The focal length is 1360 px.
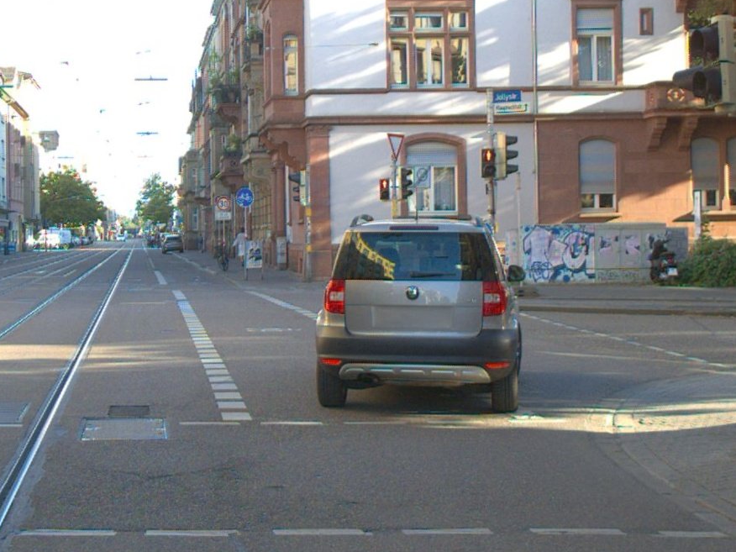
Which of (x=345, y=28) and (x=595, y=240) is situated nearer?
(x=595, y=240)

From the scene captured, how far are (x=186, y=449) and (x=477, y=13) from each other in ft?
114

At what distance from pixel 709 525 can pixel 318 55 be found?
35345 millimetres

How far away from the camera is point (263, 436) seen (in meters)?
10.6

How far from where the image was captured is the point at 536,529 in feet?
24.7

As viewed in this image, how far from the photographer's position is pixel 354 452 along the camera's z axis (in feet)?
32.4

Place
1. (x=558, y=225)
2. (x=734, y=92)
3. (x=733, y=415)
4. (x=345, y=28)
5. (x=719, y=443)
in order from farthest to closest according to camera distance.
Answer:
(x=345, y=28)
(x=558, y=225)
(x=733, y=415)
(x=719, y=443)
(x=734, y=92)

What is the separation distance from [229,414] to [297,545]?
15.5 feet

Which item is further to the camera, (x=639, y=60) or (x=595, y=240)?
(x=639, y=60)

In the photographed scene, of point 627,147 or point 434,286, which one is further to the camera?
point 627,147

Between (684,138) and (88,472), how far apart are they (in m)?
37.1

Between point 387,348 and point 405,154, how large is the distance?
1242 inches

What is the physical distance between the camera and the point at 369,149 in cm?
4247

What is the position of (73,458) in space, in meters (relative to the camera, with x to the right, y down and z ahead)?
(-2.04, 1.21, 9.31)

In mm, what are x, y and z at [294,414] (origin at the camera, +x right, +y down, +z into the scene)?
(-633, 1132, 11686)

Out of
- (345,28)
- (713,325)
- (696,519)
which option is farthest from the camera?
(345,28)

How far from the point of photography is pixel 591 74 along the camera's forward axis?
144ft

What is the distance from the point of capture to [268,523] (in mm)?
7394

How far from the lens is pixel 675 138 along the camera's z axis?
43.8m

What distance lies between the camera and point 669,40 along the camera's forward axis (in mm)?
43597

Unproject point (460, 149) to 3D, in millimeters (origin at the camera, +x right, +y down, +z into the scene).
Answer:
(2841, -3773, 43005)

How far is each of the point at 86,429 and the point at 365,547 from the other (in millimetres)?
4362

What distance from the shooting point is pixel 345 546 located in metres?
6.97
